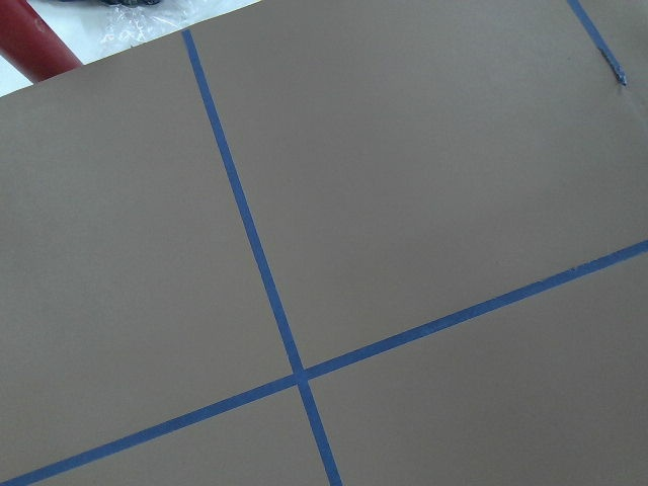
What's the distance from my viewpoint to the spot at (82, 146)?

49.7cm

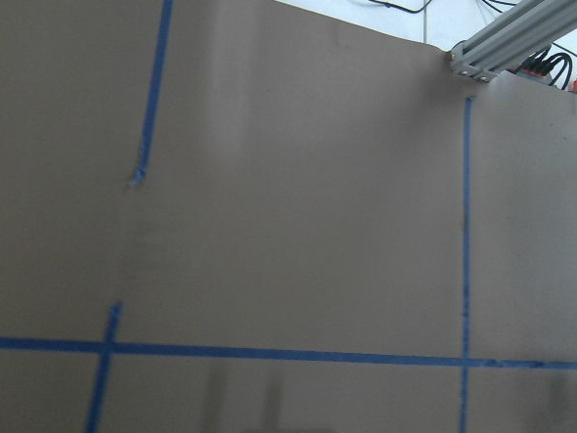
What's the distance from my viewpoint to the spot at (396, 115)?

56.6cm

